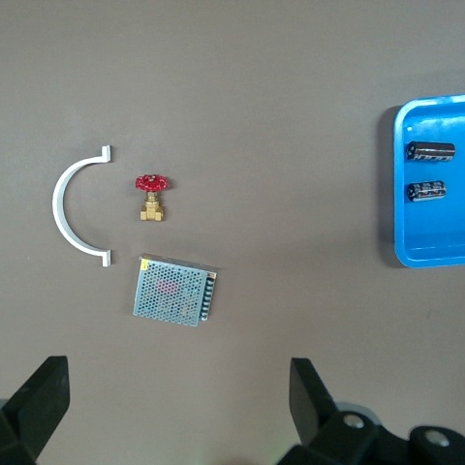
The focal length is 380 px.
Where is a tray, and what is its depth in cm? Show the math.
Position in the image: (461, 228)
Endpoints: (451, 96), (451, 264)
Size in pixels = 264 - 96 = 168 px
Actual size ≈ 26.2 cm
Depth = focal length · actual size / size in pixels = 380 · 26.2 / 168 = 59.3 cm
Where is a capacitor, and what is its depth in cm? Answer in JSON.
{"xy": [418, 150], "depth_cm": 57.7}
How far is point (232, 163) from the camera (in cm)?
61.7
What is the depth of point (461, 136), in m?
0.597
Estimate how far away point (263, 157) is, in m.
0.614
